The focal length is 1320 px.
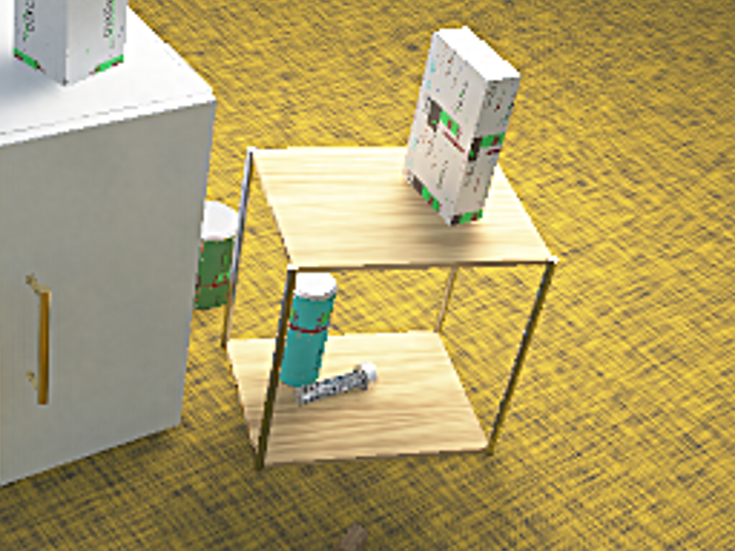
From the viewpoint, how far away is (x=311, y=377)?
4.735ft

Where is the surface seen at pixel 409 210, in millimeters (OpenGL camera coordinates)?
(40, 63, -1296)

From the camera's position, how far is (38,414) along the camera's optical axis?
1.243m

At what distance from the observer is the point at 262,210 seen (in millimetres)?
1717

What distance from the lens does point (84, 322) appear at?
120.7 cm

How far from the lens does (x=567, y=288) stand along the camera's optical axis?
1.697 meters

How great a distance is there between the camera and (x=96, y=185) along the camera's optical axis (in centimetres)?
111.7

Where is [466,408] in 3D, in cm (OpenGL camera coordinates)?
(11.0, -14.9, -147.3)

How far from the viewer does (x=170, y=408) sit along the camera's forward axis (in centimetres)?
135.7

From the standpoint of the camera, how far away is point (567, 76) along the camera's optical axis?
7.057 ft

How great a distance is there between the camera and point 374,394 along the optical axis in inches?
57.66

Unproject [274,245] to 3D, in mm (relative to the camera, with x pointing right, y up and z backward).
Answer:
(-119, 38, -1663)
